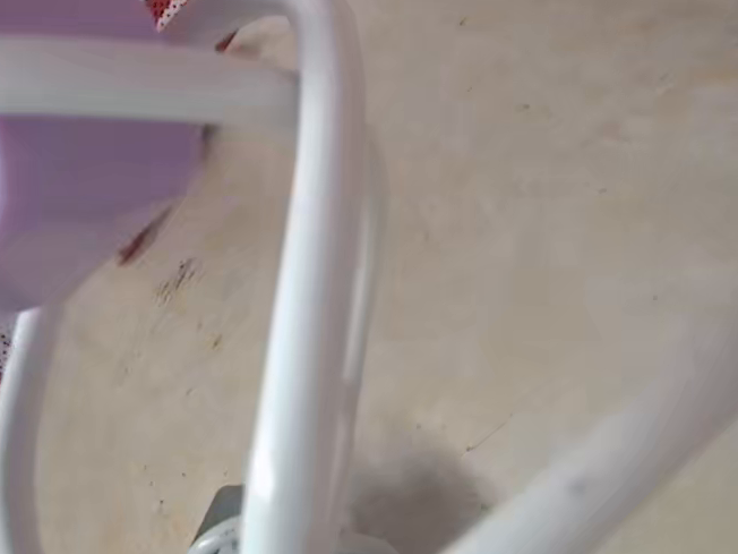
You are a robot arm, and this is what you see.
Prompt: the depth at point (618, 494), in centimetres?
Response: It's roughly 6.9 cm from the lens.

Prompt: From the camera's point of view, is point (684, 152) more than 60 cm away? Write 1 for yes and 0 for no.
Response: 0

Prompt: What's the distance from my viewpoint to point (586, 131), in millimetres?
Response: 365 mm, roughly.

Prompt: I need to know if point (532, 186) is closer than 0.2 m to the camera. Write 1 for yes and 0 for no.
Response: 0

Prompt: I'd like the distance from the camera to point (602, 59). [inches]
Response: The camera is 15.0 in from point (602, 59).

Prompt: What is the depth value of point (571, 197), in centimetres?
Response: Its depth is about 35.1 cm.

